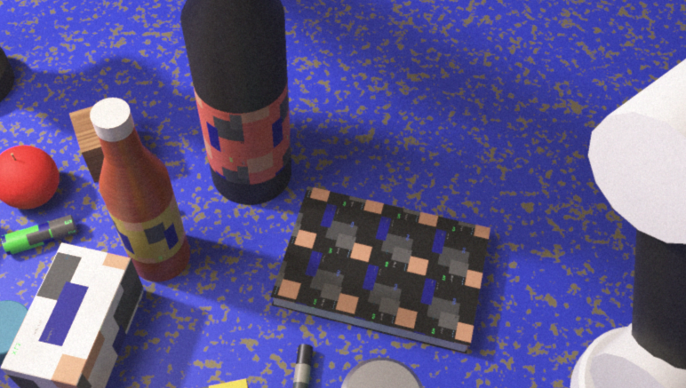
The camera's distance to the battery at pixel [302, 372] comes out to 70.2 cm.
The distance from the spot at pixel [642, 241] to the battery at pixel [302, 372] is 32.6 cm.
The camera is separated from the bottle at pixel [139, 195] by 64.1 cm.
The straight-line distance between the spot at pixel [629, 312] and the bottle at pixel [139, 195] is 48.8 cm.
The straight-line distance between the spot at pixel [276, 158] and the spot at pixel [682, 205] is 41.4 cm.
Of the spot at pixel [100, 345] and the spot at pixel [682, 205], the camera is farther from the spot at pixel [100, 345].
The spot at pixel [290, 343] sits 73.2 cm from the camera.
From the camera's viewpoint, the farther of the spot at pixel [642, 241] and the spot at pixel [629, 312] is the spot at pixel [629, 312].
